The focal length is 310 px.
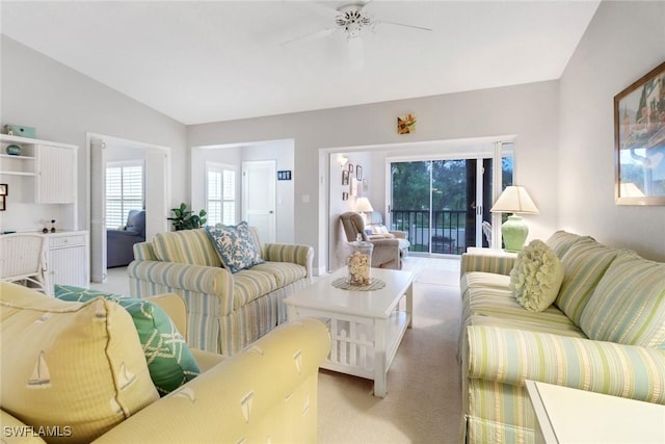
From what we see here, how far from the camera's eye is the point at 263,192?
21.5 ft

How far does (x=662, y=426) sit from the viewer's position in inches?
27.6

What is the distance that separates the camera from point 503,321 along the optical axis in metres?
1.50

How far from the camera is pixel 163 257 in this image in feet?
7.54

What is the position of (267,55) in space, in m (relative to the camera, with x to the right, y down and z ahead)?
(-0.70, -1.79, 3.34)

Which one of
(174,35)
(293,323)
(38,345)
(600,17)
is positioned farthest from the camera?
(174,35)

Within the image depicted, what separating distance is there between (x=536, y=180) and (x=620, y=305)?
2.77 metres

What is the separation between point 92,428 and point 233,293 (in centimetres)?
151

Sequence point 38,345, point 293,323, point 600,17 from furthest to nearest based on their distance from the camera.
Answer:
1. point 600,17
2. point 293,323
3. point 38,345

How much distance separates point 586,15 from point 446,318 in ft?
9.07

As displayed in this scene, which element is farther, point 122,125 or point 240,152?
point 240,152

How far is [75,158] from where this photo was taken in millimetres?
3771

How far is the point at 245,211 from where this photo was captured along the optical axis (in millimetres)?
6754

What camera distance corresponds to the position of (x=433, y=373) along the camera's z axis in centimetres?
196

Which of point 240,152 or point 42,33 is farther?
point 240,152

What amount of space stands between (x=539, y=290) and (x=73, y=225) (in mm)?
4841

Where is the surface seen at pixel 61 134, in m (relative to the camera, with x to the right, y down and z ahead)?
(-3.29, -1.06, 3.77)

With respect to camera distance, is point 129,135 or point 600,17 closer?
point 600,17

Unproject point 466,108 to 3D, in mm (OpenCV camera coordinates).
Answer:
(1613, -1368, 3746)

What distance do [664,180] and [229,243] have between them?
8.99ft

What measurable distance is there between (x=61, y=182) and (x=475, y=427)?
4.63 meters

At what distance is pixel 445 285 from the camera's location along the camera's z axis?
13.8 feet

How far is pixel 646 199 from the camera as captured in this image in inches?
64.2
